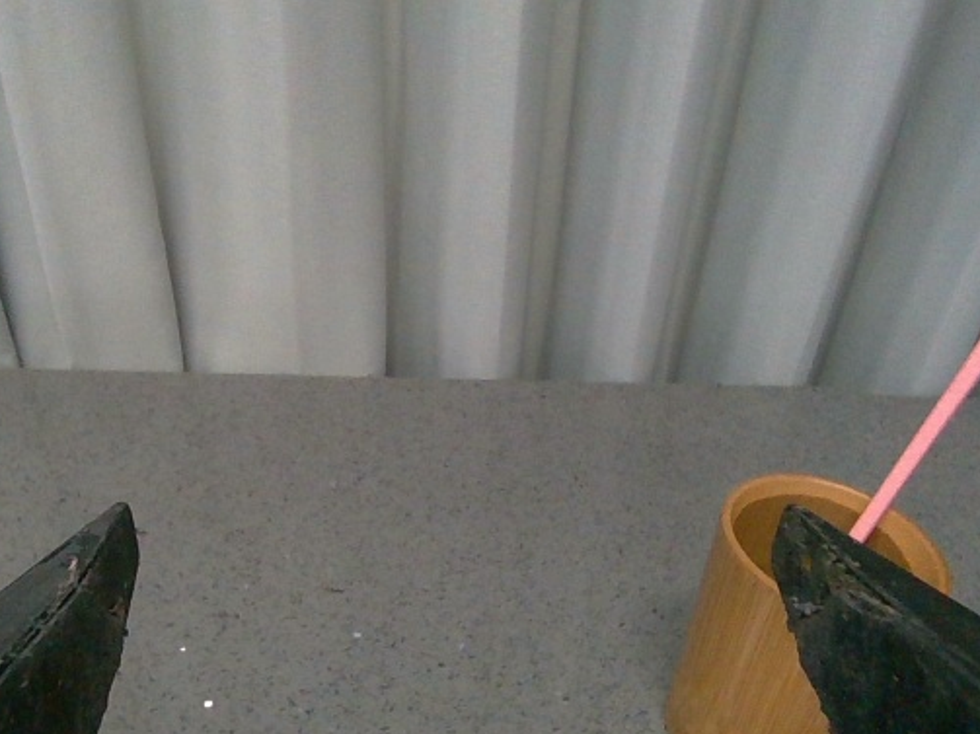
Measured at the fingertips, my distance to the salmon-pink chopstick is twenty-eight centimetres.
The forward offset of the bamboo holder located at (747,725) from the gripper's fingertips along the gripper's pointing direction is twelve centimetres.
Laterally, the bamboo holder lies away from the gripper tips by fifteen centimetres right.
